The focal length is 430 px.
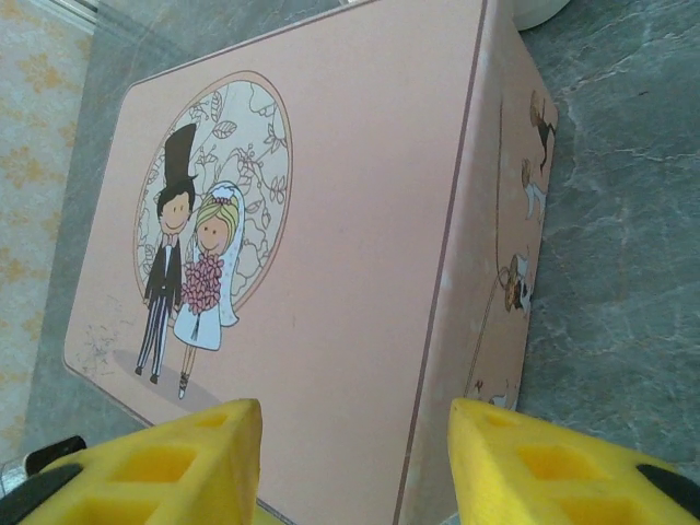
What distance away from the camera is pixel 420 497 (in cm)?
11.3

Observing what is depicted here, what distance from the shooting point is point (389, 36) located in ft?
0.465

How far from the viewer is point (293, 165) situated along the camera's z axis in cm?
15.9

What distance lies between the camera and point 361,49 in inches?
5.84

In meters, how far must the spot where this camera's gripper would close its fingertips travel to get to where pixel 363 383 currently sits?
0.032

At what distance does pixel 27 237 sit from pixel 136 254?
497 millimetres

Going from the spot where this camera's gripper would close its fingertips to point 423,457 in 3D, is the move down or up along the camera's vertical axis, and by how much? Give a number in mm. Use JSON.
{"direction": "down", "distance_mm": 17}

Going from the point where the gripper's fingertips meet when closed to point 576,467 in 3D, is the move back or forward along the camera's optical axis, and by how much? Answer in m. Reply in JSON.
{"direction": "back", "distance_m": 0.024}

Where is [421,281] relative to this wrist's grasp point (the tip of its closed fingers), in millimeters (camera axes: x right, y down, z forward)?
(18, -29, 26)

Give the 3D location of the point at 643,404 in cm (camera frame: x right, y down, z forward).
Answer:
(10.4, 5.2, 15.2)

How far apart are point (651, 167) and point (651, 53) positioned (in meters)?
0.048

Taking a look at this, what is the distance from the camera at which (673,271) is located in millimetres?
153

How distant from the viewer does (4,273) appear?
0.564m

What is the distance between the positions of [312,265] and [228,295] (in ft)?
0.150

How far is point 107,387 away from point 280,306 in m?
0.125

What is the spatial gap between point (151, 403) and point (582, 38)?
0.815 ft

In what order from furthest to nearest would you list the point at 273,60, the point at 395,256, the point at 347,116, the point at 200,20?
1. the point at 200,20
2. the point at 273,60
3. the point at 347,116
4. the point at 395,256

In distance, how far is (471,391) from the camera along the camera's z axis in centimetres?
13.4

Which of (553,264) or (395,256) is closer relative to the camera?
(395,256)

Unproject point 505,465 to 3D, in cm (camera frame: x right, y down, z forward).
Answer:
(2.3, 3.1, 6.4)

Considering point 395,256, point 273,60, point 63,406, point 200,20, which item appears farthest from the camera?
point 63,406

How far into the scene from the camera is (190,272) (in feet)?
0.617

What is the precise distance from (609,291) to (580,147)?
6.2 centimetres

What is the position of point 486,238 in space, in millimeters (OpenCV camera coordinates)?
(40, -6, 131)

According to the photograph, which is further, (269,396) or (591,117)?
(591,117)

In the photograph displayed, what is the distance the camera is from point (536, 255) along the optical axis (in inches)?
7.00

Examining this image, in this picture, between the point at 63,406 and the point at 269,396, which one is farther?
the point at 63,406
